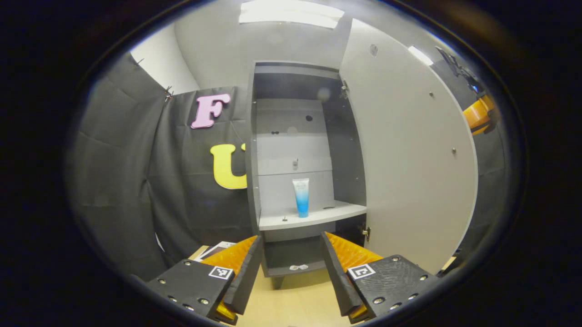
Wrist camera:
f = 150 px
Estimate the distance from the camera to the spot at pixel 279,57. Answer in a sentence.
I'd say 187.6 cm.

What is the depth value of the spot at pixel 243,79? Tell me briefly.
Looks like 243.4 cm.

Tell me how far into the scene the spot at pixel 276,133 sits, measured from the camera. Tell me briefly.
Somewhere near 77.5 cm.

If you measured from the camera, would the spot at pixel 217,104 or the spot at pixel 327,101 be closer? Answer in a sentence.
The closer one is the spot at pixel 327,101.

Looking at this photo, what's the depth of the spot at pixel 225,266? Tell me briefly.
Depth: 7.8 cm.

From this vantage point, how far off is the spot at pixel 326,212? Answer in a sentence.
It's roughly 49.6 cm from the lens.

